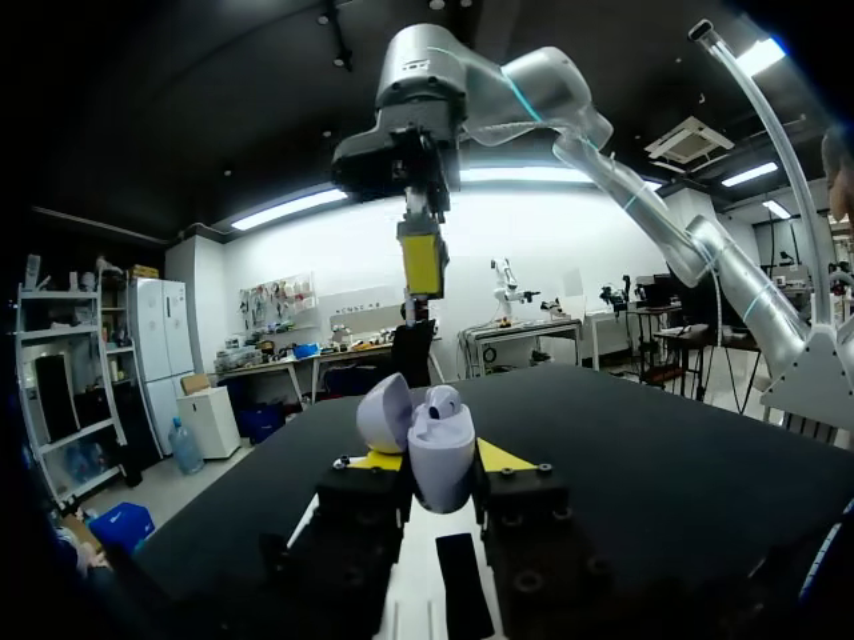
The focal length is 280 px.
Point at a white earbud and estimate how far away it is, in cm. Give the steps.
Position in the image: (443, 400)
Edge pixels: (427, 406), (459, 396)
Size in pixels = √((459 - 427)² + (406 - 396)²) = 34 px
True size ≈ 1.5 cm
Depth = focal length × true size / size in pixels = 280 × 1.5 / 34 = 12.4 cm
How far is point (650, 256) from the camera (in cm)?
325.4
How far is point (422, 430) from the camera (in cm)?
10.8
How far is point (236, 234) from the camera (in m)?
2.945
